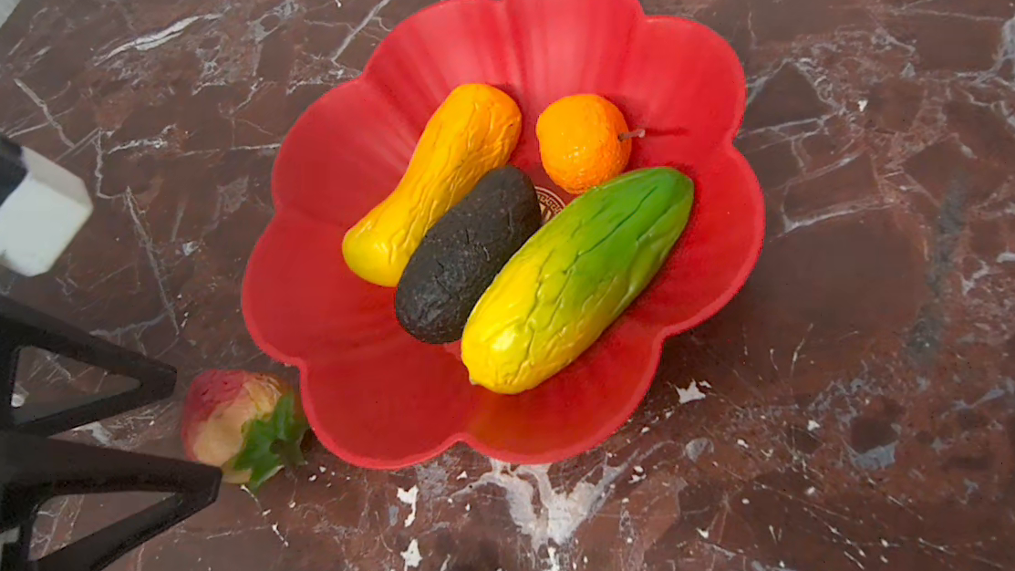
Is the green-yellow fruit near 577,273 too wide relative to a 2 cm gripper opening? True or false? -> true
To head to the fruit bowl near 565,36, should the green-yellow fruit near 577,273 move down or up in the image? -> up
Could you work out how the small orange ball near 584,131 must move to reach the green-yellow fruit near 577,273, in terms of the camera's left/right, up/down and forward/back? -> left: 0.3 cm, down: 6.4 cm and back: 3.8 cm
